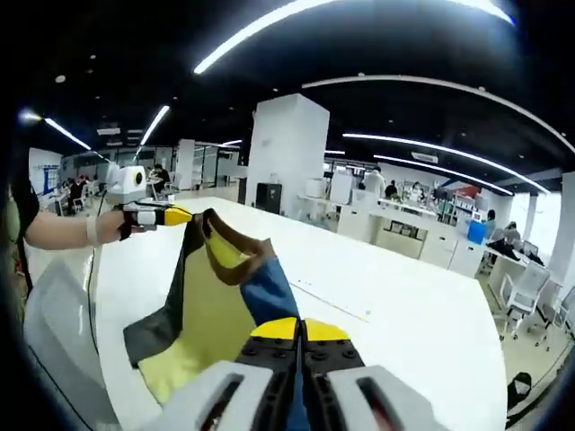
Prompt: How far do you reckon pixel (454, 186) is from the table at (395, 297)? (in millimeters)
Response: Looks like 6332 millimeters.

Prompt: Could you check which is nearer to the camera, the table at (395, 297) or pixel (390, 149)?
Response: The table at (395, 297) is nearer.

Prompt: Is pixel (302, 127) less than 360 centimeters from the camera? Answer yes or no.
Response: Yes

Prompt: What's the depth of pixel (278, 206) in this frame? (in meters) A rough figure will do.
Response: 2.90 meters or so.

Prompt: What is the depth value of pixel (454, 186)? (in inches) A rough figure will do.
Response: Roughly 175 inches.

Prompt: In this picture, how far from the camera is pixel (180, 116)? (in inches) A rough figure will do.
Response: About 133 inches.

